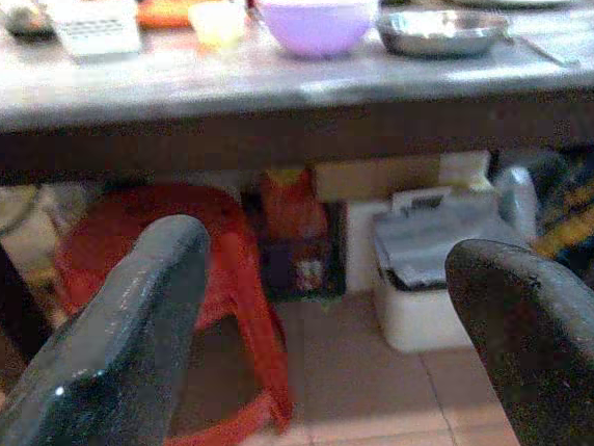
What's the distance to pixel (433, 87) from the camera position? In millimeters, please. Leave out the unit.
399
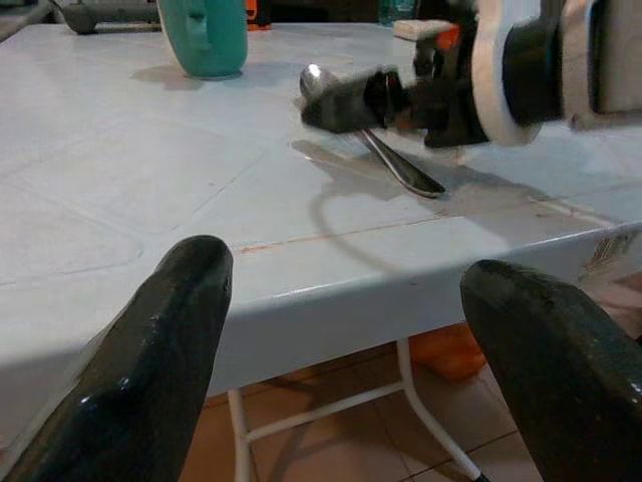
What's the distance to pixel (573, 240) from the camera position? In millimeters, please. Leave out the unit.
194
